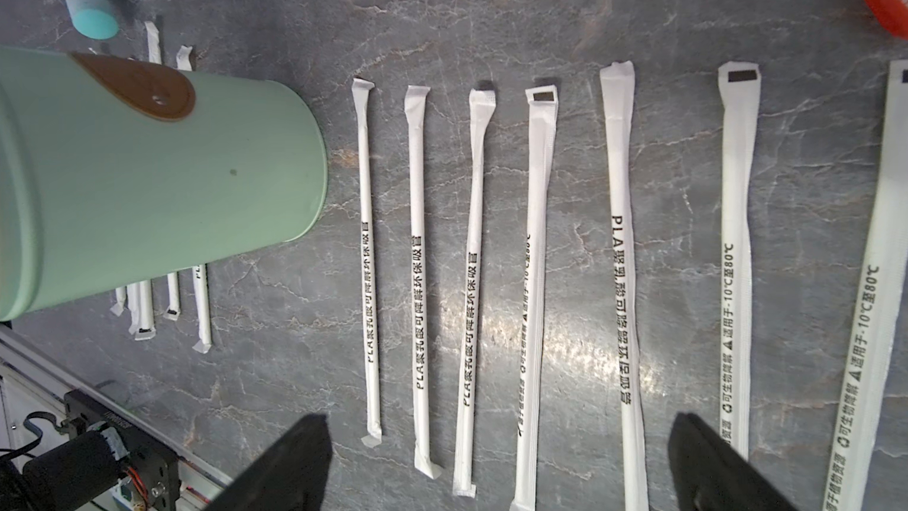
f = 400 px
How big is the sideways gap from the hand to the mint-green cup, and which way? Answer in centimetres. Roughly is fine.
left by 16
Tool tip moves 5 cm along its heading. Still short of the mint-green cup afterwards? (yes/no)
Yes.
